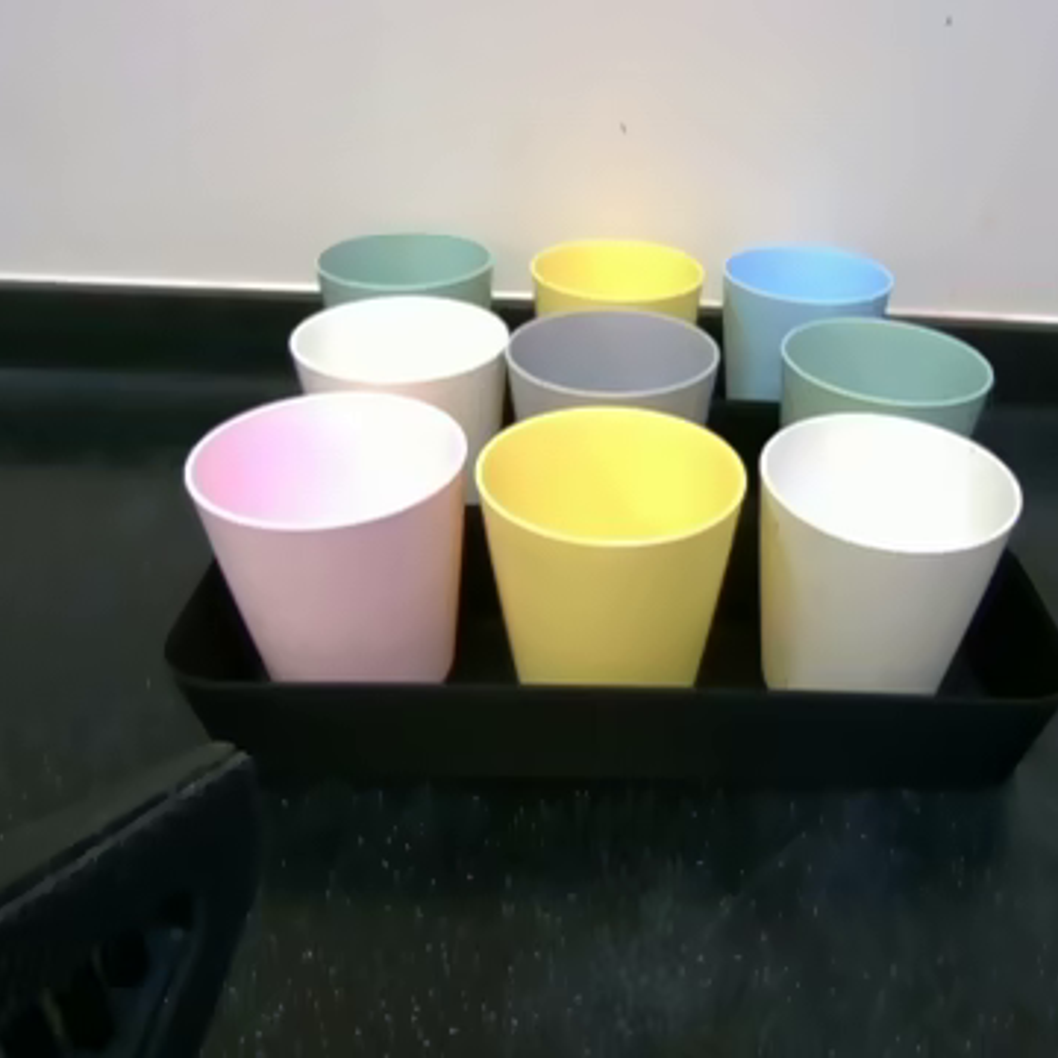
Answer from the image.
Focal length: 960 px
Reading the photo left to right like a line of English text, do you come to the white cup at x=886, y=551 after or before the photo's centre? After
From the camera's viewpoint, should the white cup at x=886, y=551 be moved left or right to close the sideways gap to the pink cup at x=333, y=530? Left
